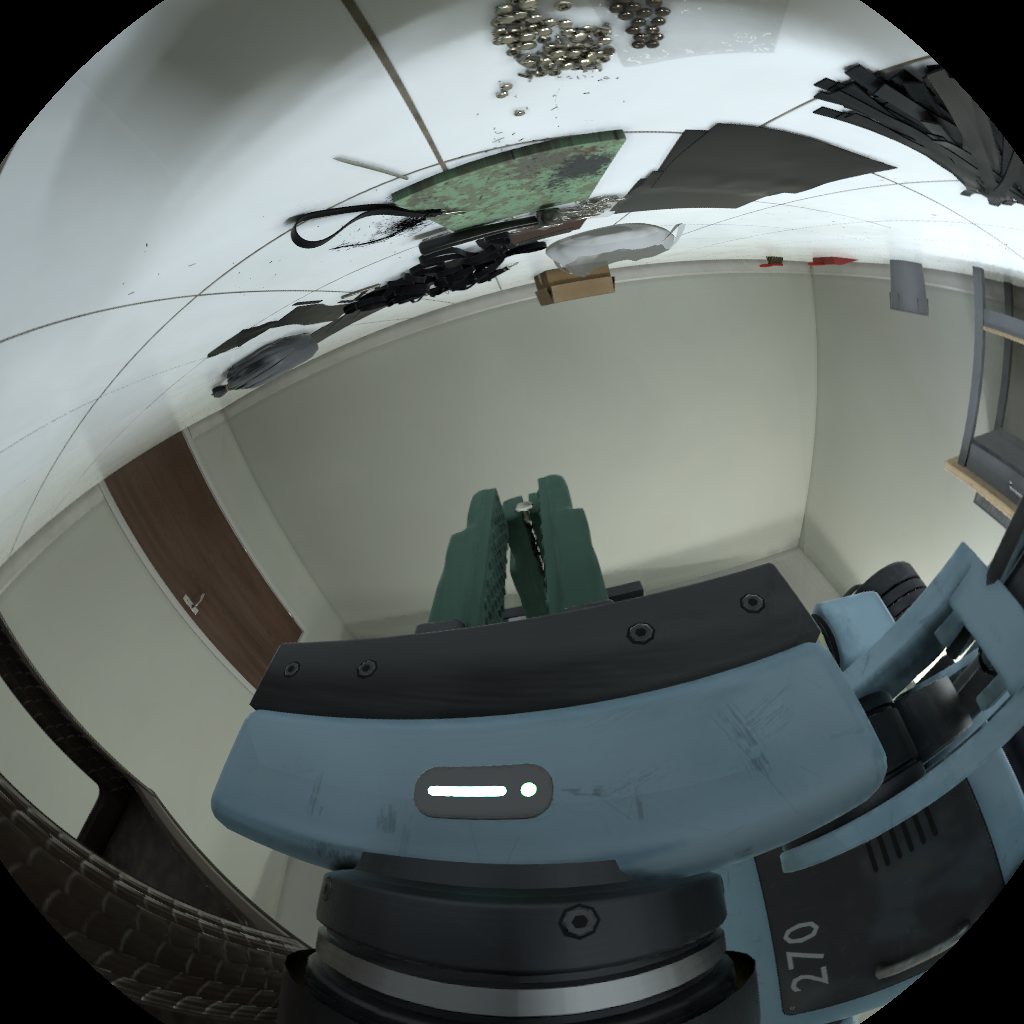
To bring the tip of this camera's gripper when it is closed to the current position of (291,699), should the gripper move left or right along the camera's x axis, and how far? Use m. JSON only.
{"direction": "left", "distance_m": 0.048}

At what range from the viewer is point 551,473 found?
8.783 feet

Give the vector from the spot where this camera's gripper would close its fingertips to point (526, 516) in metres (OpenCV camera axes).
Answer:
(0.002, 0.006, 0.014)

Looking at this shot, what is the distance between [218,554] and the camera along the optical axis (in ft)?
7.01

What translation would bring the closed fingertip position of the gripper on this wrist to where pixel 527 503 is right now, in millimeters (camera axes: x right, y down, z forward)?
(3, 0, 13)

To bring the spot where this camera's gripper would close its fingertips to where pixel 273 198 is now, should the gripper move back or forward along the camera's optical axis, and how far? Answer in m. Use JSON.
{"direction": "forward", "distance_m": 0.019}

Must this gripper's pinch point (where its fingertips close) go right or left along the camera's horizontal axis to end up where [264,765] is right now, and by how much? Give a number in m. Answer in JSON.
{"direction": "left", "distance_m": 0.048}

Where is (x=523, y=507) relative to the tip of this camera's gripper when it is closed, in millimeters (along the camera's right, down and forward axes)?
(1, 2, 11)

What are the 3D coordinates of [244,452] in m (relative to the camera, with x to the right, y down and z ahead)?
(-2.241, -0.499, 2.544)

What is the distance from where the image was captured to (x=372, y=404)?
94.47 inches

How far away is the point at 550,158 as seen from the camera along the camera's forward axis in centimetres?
23.7

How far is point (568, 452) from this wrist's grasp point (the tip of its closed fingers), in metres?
2.51

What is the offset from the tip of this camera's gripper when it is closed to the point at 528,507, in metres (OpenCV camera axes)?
(0.003, 0.002, 0.010)

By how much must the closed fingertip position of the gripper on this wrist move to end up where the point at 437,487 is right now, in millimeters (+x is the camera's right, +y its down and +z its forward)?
(-558, -179, 2580)

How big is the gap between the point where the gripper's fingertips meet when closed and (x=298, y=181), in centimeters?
29.1

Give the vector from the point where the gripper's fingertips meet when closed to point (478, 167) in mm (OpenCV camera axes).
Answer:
(-35, -310, 84)

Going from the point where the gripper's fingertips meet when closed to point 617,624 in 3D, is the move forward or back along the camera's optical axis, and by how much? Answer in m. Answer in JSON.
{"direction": "back", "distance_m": 0.093}
